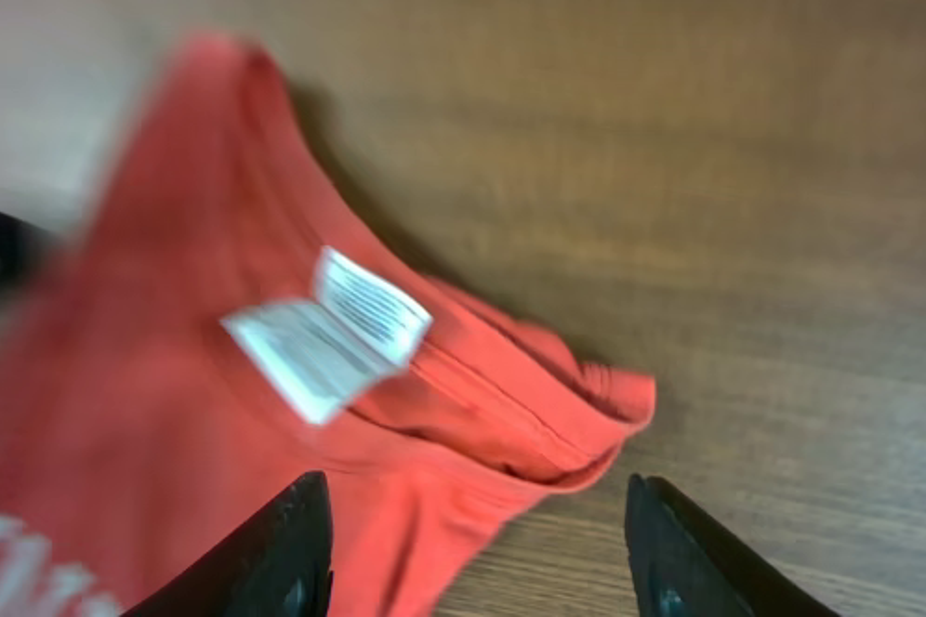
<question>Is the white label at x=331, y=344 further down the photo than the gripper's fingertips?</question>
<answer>No.</answer>
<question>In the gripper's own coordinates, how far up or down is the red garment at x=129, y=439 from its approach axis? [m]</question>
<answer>Down by 0.070 m.</answer>
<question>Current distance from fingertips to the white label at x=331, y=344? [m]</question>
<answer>~0.122 m.</answer>
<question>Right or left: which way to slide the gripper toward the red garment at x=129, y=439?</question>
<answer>Left.</answer>
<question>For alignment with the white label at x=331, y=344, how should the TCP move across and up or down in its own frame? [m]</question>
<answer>Left by 0.055 m / down by 0.033 m.</answer>
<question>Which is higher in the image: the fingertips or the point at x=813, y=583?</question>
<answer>The fingertips.</answer>
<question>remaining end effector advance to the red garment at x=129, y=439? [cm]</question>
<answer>~9.9 cm.</answer>
